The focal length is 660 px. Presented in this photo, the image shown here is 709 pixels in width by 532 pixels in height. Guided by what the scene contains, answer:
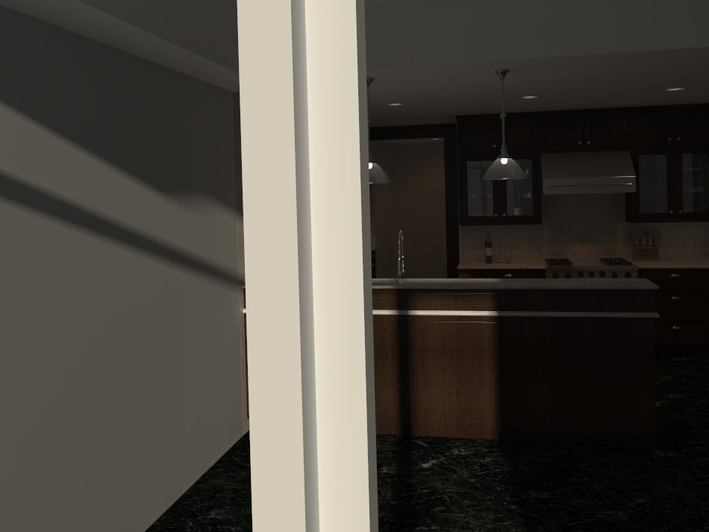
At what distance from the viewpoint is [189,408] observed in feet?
13.3

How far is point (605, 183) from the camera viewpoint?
6825 mm

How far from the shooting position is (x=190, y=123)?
401cm

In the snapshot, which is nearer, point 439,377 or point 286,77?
point 286,77

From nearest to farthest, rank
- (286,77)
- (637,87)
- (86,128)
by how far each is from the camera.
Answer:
(286,77)
(86,128)
(637,87)

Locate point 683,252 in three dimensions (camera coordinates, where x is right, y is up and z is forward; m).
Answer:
(3.65, 0.15, 7.30)

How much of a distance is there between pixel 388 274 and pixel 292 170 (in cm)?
1039

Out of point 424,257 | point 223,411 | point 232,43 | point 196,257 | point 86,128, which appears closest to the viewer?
point 86,128

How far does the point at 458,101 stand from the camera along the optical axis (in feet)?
20.2

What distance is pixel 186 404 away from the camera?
4039mm

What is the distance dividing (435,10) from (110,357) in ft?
9.71

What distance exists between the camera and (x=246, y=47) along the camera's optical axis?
2.41 feet

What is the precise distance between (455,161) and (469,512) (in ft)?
15.7

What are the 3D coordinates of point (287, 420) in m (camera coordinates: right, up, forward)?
(-0.08, -0.18, 0.77)

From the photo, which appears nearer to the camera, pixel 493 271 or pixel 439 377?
pixel 439 377

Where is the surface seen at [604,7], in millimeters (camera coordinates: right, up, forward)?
(1607, 1656, 4081)

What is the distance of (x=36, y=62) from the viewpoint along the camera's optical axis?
265 centimetres

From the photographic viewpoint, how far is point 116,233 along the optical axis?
3.26 meters

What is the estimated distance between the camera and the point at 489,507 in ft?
12.2

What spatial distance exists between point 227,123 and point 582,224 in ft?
15.1

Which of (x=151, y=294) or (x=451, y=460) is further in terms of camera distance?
(x=451, y=460)

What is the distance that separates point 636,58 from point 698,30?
1.36 ft

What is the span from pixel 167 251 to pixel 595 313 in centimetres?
275
